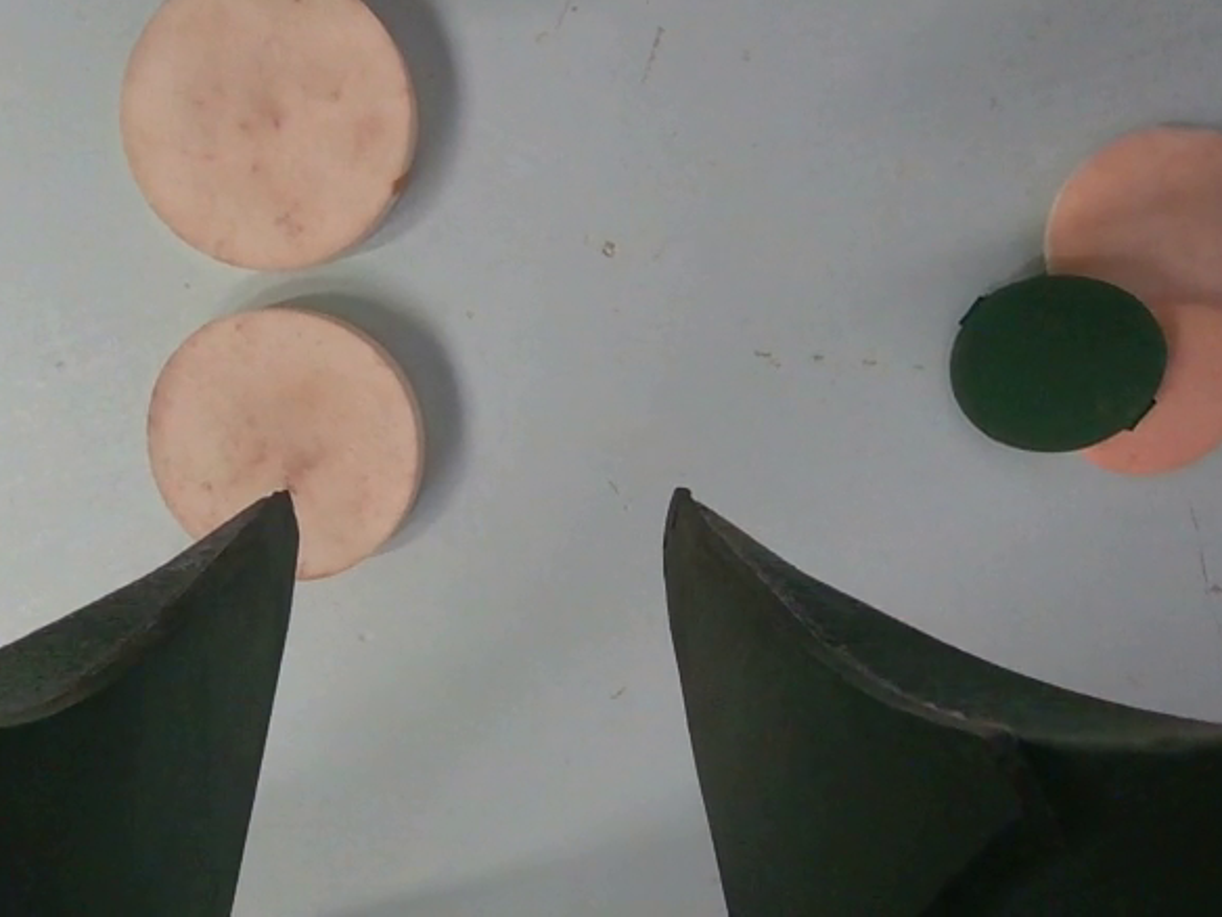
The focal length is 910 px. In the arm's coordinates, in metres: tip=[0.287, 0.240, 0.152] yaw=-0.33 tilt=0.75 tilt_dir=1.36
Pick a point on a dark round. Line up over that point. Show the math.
Dark round: at (1061, 350)
Going straight down, the gripper lands at: (526, 403)
Offset right in the picture ~ 0.149 m
Offset up in the picture ~ 0.021 m
Picture right, in the arm's axes = (cos(yaw), sin(yaw)) = (cos(-0.33), sin(-0.33)) = (0.946, -0.324)
Picture up, in the arm's axes = (-sin(yaw), cos(yaw)) = (0.324, 0.946)
Move = offset right * picture right + offset up * picture up = 0.149 * (0.946, -0.324) + 0.021 * (0.324, 0.946) = (0.148, -0.028) m
Goal = tip + move = (0.287, 0.240) + (0.148, -0.028) = (0.435, 0.212) m
Distance to move = sqrt(0.148**2 + (-0.028)**2) = 0.151 m
Already lined up (within 0.02 m)? 0.151 >= 0.02, so no
